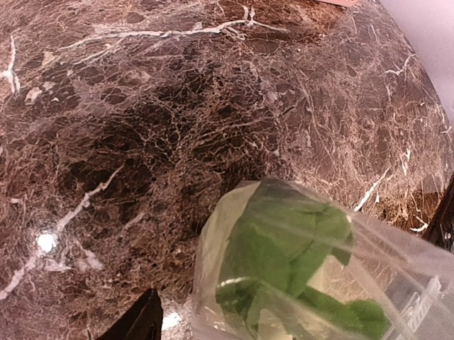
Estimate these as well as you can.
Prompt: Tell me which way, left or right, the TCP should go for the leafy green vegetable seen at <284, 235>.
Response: Right.

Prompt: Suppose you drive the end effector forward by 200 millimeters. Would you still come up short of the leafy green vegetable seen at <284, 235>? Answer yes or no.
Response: No.

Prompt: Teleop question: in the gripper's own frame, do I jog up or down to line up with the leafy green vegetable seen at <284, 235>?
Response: Down.

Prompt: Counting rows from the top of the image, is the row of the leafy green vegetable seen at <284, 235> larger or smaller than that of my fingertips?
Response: Smaller.

